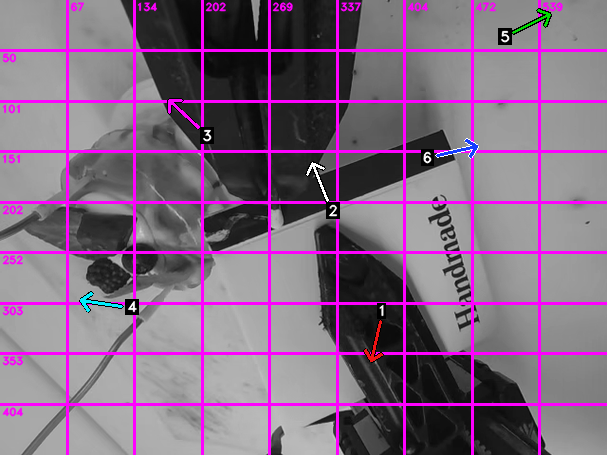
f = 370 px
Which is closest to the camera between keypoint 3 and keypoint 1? keypoint 3
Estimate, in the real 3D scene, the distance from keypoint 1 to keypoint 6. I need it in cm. 10.8 centimeters
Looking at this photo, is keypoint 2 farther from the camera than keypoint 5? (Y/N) N
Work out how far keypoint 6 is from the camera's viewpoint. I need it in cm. 16.2 centimeters
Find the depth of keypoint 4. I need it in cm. 39.3 centimeters
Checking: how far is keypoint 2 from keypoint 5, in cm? 11.3 centimeters
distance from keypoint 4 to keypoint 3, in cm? 40.5 centimeters
